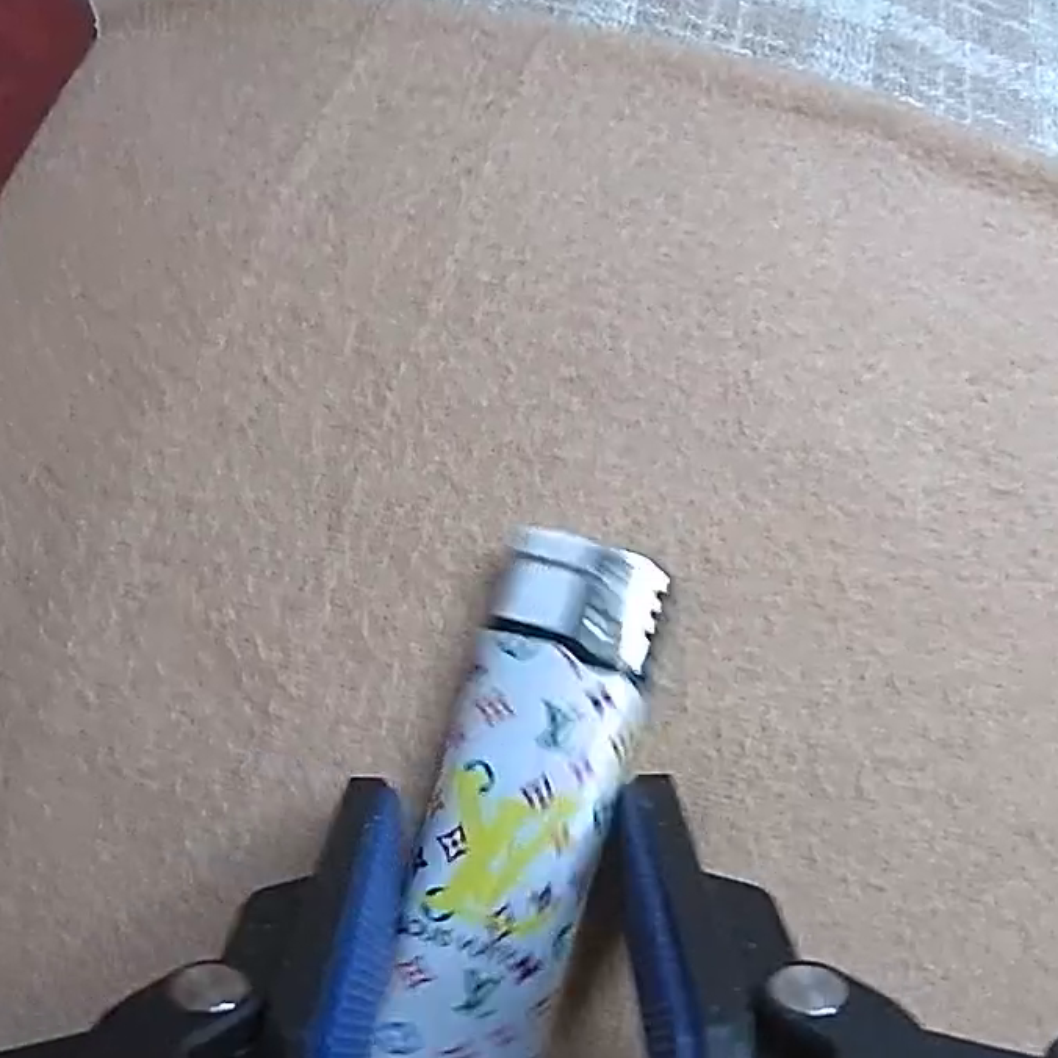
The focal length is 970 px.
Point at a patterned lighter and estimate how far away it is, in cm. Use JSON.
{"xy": [512, 880], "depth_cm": 11.4}
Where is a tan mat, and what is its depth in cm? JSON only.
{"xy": [891, 439], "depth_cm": 14.0}
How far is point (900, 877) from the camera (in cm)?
12.2
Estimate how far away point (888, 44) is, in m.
0.165
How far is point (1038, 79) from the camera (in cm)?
16.2
